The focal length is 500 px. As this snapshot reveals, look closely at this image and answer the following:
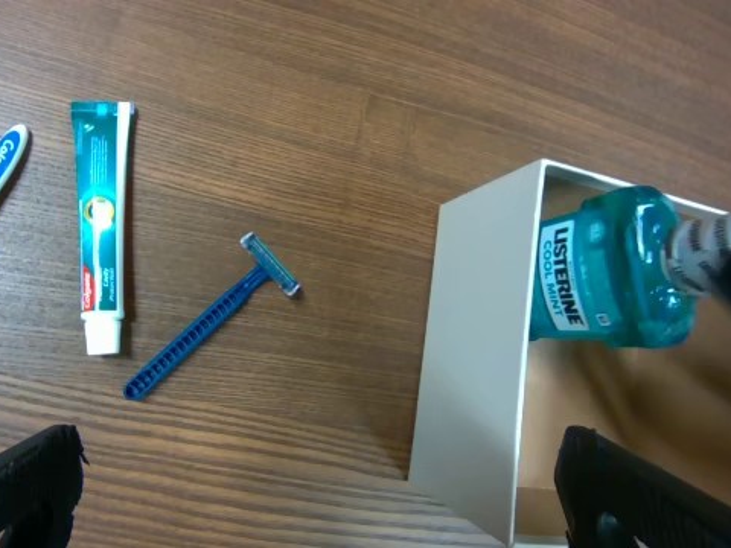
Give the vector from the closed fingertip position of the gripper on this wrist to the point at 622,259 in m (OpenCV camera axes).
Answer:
(0.124, -0.040, 0.136)

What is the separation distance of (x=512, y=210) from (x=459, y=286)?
0.192ft

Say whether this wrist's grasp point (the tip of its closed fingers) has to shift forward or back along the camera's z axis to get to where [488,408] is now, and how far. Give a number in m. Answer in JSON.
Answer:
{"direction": "forward", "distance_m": 0.156}

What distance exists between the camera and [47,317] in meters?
0.25

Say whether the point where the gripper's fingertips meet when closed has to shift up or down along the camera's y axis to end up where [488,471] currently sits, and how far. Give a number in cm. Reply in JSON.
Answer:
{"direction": "down", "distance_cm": 6.1}

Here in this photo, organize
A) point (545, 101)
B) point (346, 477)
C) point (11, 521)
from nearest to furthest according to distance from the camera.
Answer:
point (11, 521)
point (346, 477)
point (545, 101)

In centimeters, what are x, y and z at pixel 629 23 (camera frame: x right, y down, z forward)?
(22.3, -21.3, 43.8)

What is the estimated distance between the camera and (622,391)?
385 millimetres

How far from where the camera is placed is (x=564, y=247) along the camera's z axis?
258 mm

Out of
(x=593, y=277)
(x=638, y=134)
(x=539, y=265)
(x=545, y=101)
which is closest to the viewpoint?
(x=593, y=277)

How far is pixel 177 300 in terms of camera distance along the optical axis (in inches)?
10.90

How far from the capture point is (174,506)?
264 millimetres

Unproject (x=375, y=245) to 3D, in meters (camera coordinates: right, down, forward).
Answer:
(0.006, -0.018, 0.326)

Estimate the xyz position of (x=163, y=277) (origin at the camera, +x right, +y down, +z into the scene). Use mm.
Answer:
(-116, 2, 276)

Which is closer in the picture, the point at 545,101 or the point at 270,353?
the point at 270,353

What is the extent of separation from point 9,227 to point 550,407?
0.36 meters

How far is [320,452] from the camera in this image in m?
0.30

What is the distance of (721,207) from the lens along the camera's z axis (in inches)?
17.73

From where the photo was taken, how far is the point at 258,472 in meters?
0.28

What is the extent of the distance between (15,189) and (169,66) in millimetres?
114

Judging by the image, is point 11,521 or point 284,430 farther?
point 284,430

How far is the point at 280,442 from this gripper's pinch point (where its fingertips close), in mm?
210

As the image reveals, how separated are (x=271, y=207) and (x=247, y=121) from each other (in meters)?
0.06

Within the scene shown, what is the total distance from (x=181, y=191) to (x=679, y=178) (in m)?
0.40

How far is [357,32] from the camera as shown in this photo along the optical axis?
1.117ft

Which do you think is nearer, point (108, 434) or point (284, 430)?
point (108, 434)

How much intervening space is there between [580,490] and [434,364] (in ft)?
0.73
